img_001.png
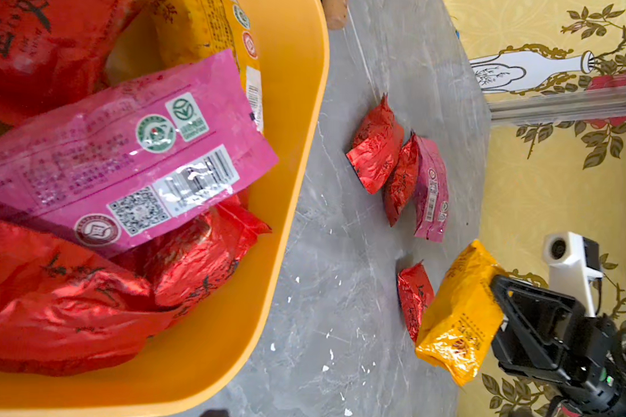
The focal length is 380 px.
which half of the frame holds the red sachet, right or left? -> Left
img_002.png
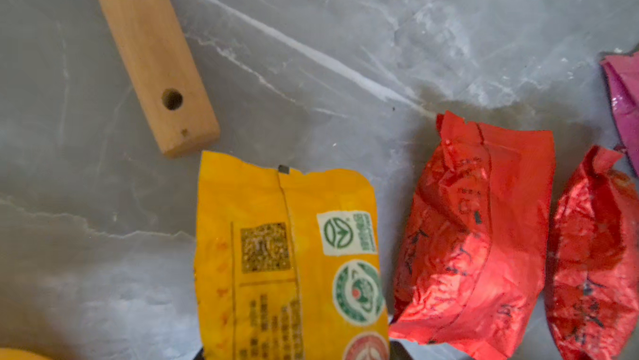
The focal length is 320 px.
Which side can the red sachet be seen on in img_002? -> Right
